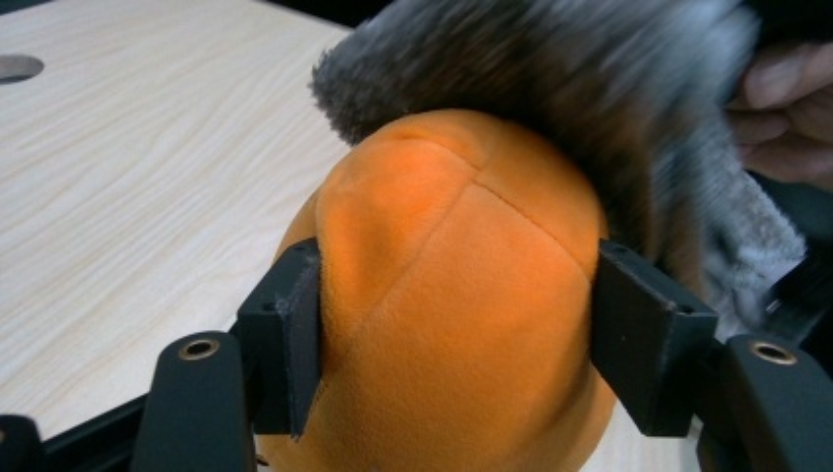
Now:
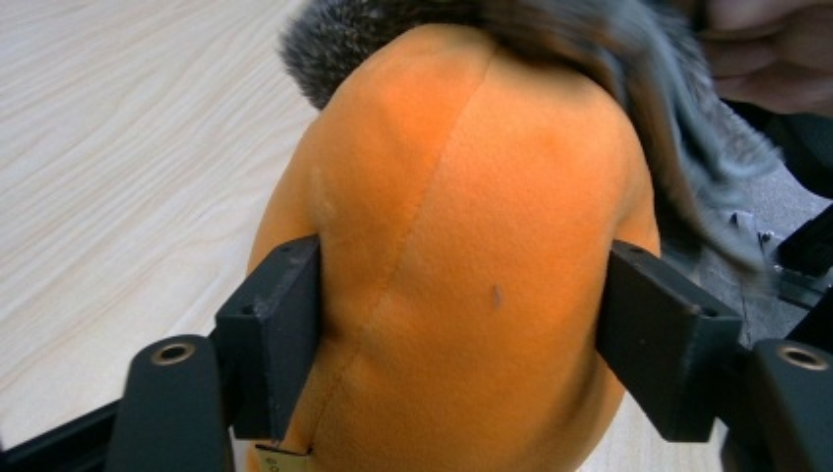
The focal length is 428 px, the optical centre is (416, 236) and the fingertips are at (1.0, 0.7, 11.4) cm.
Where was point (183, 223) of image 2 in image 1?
[209, 257]
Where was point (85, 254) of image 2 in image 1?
[123, 283]
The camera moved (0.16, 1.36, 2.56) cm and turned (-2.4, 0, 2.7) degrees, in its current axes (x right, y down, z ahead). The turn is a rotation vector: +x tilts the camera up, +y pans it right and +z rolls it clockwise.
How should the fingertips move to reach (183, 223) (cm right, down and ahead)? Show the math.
In image 1: (209, 257)
Lens distortion: small
Without the rotation = (209, 257) rotated by (2.4, 0, -2.7) degrees = (210, 249)
Disparity in x = 210 − 183 = 27 px
Pixels from centre = 210 − 416 = -206 px
Depth = (focal length × move right − pixels from centre × move ahead) / disparity = (428 × 0.16 − (-206) × 2.56) / 27 = (68.48 − (-527.36)) / 27 = 595.84 / 27 = 22.1 cm
Right of the camera = (x − centre x) × depth / focal length = (183 − 416) × 22.1 / 428 = -12.0 cm
Down from the camera = (y − centre y) × depth / focal length = (223 − 236) × 22.1 / 428 = -0.7 cm
Offset = (right, down, depth) − fingertips = (-12.0, -0.7, 22.1) − (1.0, 0.7, 11.4) = (-13.0, -1.4, 10.7) cm
Between the fingers? no
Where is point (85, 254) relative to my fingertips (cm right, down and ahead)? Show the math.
In image 1: (123, 283)
Lens distortion: small
Without the rotation = (123, 283) rotated by (2.4, 0, -2.7) degrees = (126, 279)
Disparity in x = 126 − 85 = 41 px
Pixels from centre = 126 − 416 = -290 px
Depth = (focal length × move right − pixels from centre × move ahead) / disparity = (428 × 0.16 − (-290) × 2.56) / 41 = (68.48 − (-742.4)) / 41 = 810.88 / 41 = 19.8 cm
Right of the camera ≈ -15.5 cm
Down from the camera ≈ 0.9 cm
Offset = (right, down, depth) − fingertips = (-15.5, 0.9, 19.8) − (1.0, 0.7, 11.4) = (-16.5, 0.2, 8.4) cm
Between the fingers? no
